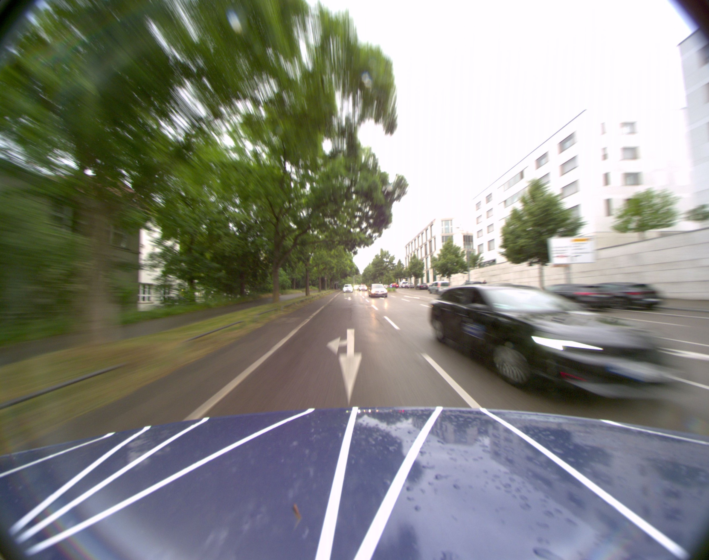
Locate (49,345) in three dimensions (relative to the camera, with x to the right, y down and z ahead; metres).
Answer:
(-8.59, 1.75, 6.96)

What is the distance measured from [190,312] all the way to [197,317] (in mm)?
2226

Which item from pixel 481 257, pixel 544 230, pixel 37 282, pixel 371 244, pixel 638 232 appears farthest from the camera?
pixel 481 257

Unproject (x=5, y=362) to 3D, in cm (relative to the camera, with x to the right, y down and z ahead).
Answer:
(-749, 169, 532)

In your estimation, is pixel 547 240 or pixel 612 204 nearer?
pixel 547 240

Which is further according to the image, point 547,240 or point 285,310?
point 547,240

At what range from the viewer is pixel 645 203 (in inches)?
1075

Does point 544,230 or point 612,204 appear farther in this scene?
point 612,204

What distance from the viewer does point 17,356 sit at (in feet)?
19.0

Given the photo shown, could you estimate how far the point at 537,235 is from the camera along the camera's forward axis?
1927 cm

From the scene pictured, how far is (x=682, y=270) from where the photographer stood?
16.4 meters

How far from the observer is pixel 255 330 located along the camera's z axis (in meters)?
8.62

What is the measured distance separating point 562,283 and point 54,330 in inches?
1389

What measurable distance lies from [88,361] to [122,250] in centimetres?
2098

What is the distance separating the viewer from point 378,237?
17937mm

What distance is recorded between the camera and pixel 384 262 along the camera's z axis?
156ft

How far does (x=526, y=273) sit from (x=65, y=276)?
38.1 meters

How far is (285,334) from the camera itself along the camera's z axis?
832cm

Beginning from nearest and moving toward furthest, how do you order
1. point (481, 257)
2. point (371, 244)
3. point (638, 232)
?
point (371, 244) → point (638, 232) → point (481, 257)

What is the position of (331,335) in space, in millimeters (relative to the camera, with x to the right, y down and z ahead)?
(-786, 1696, 8023)

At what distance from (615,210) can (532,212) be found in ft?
54.9

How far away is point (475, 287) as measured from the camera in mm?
29353

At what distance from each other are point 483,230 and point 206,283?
49.9m
